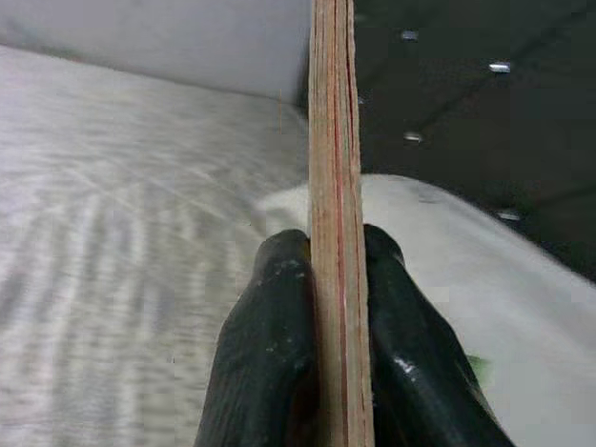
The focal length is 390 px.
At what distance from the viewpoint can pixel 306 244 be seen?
84mm

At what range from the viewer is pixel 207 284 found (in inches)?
20.72

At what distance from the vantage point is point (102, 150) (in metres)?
0.744

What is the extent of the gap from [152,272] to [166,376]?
160 mm

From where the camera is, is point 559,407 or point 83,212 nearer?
point 559,407

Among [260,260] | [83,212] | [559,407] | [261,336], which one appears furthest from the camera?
[83,212]

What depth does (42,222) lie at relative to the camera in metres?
0.532

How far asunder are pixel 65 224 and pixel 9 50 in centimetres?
81.0

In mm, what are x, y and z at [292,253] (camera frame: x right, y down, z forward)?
(-1, 6, 77)

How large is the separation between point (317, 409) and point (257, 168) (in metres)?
0.827

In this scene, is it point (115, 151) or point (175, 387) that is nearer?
point (175, 387)

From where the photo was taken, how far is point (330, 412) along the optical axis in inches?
2.44

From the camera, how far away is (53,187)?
60.5 cm

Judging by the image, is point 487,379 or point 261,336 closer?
point 261,336

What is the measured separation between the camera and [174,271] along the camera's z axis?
0.528m

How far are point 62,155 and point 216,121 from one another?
0.426m

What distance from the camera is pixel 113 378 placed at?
381 millimetres

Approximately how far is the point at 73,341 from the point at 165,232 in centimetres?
22.2

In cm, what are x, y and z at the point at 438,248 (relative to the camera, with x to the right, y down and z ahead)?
(16.4, 2.9, 45.3)

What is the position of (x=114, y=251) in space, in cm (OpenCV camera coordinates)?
(-24.9, 3.8, 52.6)

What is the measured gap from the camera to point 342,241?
0.068m

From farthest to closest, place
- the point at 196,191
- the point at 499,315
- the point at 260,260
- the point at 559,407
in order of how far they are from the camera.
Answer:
the point at 196,191, the point at 499,315, the point at 559,407, the point at 260,260

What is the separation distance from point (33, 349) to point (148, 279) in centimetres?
14.6
